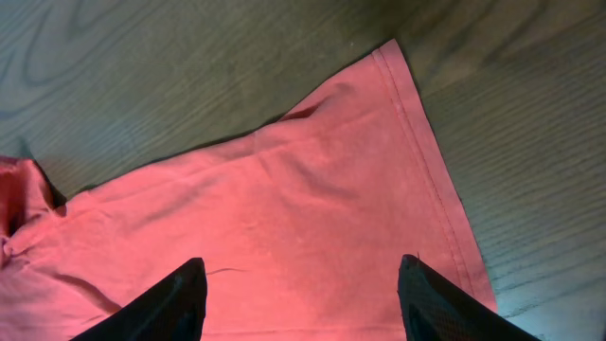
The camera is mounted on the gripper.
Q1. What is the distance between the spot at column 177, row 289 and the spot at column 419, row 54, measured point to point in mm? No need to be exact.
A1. ~212 mm

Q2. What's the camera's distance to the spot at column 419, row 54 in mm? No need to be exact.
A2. ~215 mm

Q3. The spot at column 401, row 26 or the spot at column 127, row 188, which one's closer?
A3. the spot at column 401, row 26

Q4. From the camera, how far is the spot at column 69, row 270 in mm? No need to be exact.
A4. ~390 mm

